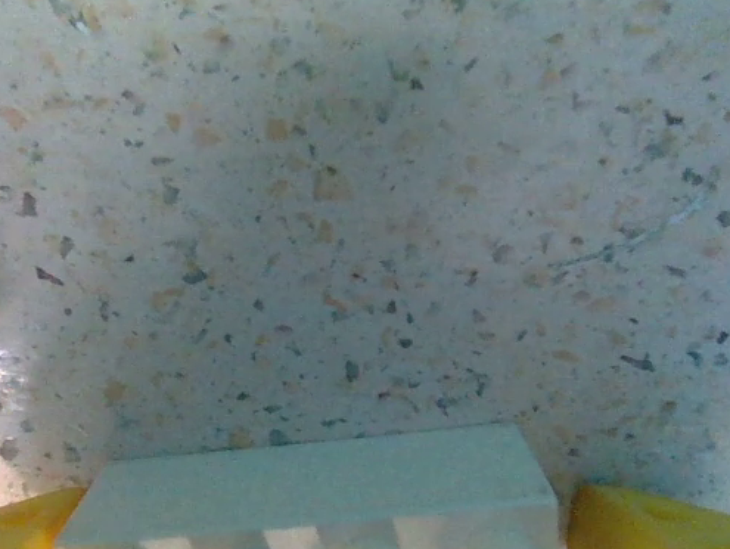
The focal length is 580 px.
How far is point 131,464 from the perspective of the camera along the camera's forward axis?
8.6 centimetres

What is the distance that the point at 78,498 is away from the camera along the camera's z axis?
8.2cm

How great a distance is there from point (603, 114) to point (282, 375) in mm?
56

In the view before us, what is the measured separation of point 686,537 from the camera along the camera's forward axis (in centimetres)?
7.2

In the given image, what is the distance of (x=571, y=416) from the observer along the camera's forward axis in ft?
0.29

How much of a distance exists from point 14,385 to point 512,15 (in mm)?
86

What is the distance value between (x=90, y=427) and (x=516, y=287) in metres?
0.07

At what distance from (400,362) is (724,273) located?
4.7 cm

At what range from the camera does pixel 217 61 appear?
7.3cm

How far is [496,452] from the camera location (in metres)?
0.08

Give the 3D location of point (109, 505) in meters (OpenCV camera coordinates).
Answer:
(-0.036, 0.032, 0.077)

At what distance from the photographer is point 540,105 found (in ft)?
0.25

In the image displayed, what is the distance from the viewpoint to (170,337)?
82mm

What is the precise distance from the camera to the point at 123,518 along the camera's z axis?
0.241 ft

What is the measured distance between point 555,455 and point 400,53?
2.48 inches

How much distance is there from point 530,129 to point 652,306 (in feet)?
0.10

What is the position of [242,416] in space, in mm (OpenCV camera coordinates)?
(-19, 22, 86)

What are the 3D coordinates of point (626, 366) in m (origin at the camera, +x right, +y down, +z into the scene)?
(0.038, 0.014, 0.086)
